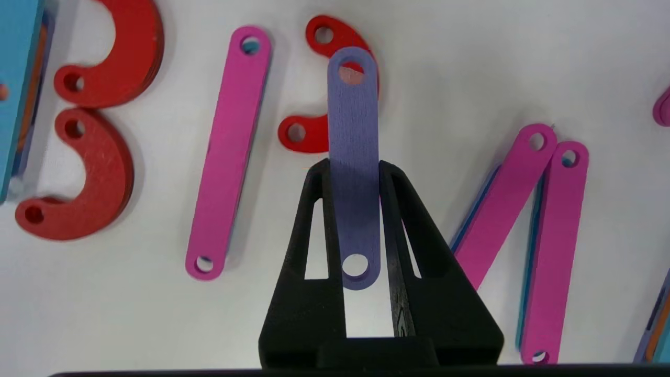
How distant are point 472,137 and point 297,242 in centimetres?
12.9

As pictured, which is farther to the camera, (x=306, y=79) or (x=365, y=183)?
(x=306, y=79)

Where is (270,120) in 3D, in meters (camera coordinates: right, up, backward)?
(-0.032, 0.034, -0.176)

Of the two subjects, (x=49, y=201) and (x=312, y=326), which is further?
(x=49, y=201)

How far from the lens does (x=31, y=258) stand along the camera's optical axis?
18.2 centimetres

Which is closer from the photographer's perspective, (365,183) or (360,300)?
(365,183)

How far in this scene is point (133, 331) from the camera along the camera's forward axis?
0.19 m

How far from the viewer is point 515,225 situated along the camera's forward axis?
0.19 meters

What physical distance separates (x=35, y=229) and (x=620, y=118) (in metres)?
0.31

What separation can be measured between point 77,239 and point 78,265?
0.050 ft

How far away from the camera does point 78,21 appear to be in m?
0.17

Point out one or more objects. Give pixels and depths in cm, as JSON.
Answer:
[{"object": "short purple bar", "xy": [353, 157], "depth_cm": 12.7}]

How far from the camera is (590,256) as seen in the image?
0.622ft

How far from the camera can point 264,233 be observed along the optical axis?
183 millimetres

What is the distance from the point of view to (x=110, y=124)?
6.77 inches

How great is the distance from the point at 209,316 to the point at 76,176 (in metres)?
0.10

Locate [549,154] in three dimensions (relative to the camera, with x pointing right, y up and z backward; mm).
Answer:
(111, 16, -171)

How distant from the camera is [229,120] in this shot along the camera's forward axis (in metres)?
0.17
